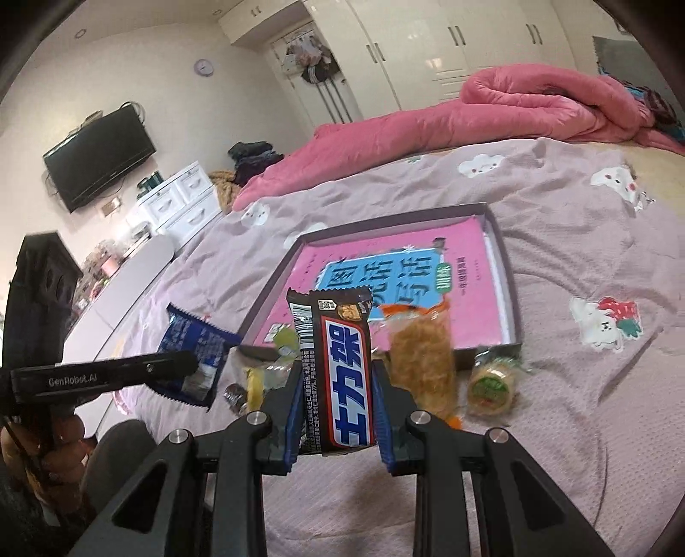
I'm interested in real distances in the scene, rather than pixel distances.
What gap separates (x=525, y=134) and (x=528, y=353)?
2.258ft

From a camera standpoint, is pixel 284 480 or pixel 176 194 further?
pixel 176 194

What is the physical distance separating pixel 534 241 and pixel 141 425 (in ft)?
1.976

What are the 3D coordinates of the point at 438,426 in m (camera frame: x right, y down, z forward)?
(0.031, 0.040, 0.073)

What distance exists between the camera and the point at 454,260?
0.949 feet

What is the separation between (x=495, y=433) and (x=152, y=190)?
173.6cm

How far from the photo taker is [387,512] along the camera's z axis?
0.136 meters

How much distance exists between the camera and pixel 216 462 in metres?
0.063

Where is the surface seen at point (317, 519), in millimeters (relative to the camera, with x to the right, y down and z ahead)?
(-17, 167, 149)

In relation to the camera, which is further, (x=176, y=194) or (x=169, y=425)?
(x=176, y=194)

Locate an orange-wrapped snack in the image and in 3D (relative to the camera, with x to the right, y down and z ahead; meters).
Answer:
(422, 369), at (0.056, 0.047, 0.168)

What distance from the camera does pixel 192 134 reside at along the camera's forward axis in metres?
1.623

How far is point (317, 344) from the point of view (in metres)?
0.108

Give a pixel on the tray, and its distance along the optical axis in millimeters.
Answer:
[510, 291], 208 millimeters

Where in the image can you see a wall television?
[100,157]

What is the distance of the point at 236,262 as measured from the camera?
0.515 metres

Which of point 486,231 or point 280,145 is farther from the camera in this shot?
point 280,145

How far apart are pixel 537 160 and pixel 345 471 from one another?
0.559 meters

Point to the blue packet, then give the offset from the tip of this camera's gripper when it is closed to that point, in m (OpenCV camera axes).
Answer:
(189,333), offset (-0.117, -0.010, 0.049)

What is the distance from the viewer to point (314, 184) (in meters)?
0.734

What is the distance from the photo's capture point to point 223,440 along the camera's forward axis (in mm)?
65
